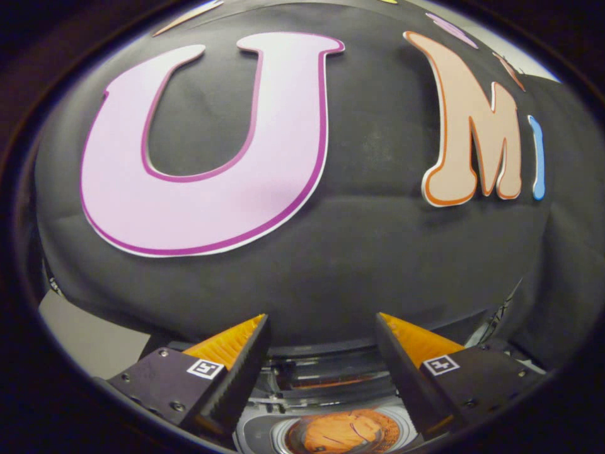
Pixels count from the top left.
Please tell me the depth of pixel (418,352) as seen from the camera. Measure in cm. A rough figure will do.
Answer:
It's about 8 cm away.
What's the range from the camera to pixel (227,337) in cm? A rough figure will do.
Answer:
Its depth is about 11 cm.
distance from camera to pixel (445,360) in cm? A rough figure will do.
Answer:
The camera is 6 cm from pixel (445,360).
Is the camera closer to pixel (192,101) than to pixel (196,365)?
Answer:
no
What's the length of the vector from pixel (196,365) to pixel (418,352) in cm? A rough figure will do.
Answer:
I'd say 12 cm.
